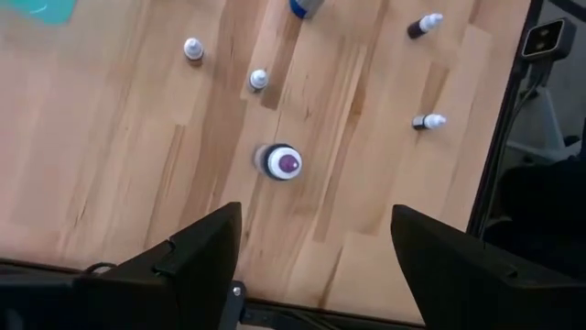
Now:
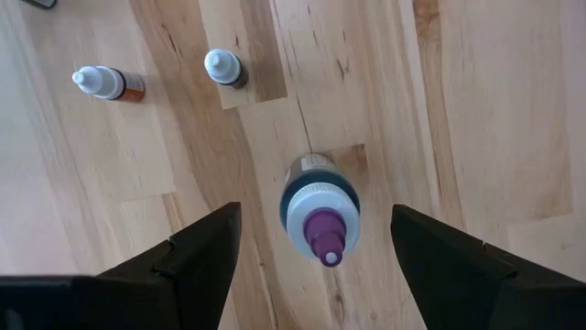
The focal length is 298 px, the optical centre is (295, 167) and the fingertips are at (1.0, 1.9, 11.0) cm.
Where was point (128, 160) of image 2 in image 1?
[168, 94]
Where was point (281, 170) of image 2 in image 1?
[253, 145]
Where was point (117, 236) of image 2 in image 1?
[130, 135]
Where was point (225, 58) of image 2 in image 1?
[266, 77]
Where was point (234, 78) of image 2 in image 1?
[261, 87]
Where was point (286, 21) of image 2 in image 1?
[293, 75]
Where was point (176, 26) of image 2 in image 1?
[239, 42]
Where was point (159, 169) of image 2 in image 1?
[184, 109]
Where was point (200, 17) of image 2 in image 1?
[253, 47]
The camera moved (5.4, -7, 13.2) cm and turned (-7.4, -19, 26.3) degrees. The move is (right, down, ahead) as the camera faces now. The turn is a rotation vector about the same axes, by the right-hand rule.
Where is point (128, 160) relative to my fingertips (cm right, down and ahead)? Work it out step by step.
In image 1: (168, 94)
Lens distortion: small
With the camera's turn undone = (168, 94) rotated by (7.4, 19, -26.3) degrees = (243, 101)
Disparity in x = 243 - 128 = 115 px
Pixels from centre = 243 - 295 = -52 px
Depth = (focal length * move right - pixels from centre * move ahead) / disparity = (298 * 5.4 - (-52) * 13.2) / 115 = (1609.2 - (-686.4)) / 115 = 2295.6 / 115 = 20.0 cm
Right of the camera = (x - centre x) * depth / focal length = (128 - 295) * 20.0 / 298 = -11.2 cm
Down from the camera = (y - centre y) * depth / focal length = (160 - 167) * 20.0 / 298 = -0.5 cm
Offset = (right, down, depth) - fingertips = (-11.2, -0.5, 20.0) - (1.0, 1.9, 11.0) = (-12.2, -2.4, 9.0) cm
Would closing now pinch that exact spot? no
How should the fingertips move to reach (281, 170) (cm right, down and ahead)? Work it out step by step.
In image 1: (253, 145)
Lens distortion: small
With the camera's turn undone = (253, 145) rotated by (7.4, 19, -26.3) degrees = (335, 105)
Disparity in y = 105 - 170 = -65 px
Pixels from centre = 105 - 167 = -62 px
Depth = (focal length * move down - pixels from centre * move ahead) / disparity = (298 * (-7) - (-62) * 13.2) / (-65) = (-2086 - (-818.4)) / (-65) = -1267.6 / (-65) = 19.5 cm
Right of the camera = (x - centre x) * depth / focal length = (281 - 295) * 19.5 / 298 = -0.9 cm
Down from the camera = (y - centre y) * depth / focal length = (170 - 167) * 19.5 / 298 = 0.2 cm
Offset = (right, down, depth) - fingertips = (-0.9, 0.2, 19.5) - (1.0, 1.9, 11.0) = (-1.9, -1.7, 8.5) cm
Would closing now pinch that exact spot? no
